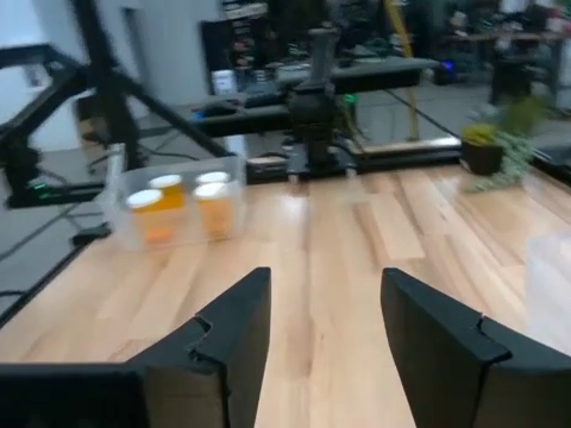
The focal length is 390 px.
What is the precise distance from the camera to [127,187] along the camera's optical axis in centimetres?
62.4

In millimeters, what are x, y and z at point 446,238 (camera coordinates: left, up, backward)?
(-198, -30, -469)

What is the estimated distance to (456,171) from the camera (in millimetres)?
665

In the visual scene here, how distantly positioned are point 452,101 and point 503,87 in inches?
26.24

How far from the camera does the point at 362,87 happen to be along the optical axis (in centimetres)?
108.8

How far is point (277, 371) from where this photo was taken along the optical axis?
1.032ft

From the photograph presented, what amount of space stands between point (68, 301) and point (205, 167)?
0.292m

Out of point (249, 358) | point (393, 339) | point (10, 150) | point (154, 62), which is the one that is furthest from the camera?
point (154, 62)

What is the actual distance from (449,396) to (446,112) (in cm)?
481.7

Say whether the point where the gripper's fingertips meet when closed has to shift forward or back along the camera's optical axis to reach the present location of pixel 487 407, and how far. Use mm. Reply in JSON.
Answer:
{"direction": "back", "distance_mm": 50}

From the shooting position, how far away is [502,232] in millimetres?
463

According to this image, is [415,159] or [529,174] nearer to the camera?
[529,174]

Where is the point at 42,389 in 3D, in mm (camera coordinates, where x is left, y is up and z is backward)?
(22, -16, -35)

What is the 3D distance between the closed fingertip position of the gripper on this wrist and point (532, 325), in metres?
0.284

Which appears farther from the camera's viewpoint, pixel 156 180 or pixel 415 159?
pixel 415 159

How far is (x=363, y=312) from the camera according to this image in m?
0.367

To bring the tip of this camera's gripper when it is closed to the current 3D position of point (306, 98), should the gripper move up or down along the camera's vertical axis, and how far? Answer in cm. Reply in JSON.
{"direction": "up", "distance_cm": 22.2}

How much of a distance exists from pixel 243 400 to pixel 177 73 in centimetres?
515.7

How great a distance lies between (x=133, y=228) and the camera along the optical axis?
538 mm

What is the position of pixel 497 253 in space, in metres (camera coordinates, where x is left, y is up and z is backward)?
(-0.238, -0.045, -0.425)

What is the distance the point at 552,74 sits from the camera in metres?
4.100

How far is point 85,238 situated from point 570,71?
196.96 inches

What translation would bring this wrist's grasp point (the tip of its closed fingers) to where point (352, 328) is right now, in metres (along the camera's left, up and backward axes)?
(-0.048, -0.085, -0.240)

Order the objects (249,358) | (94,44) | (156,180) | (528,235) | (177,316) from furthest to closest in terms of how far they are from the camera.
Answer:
1. (94,44)
2. (156,180)
3. (528,235)
4. (177,316)
5. (249,358)

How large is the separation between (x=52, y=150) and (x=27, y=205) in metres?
4.814

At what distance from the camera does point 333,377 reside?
0.302 meters

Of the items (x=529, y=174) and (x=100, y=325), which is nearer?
(x=100, y=325)
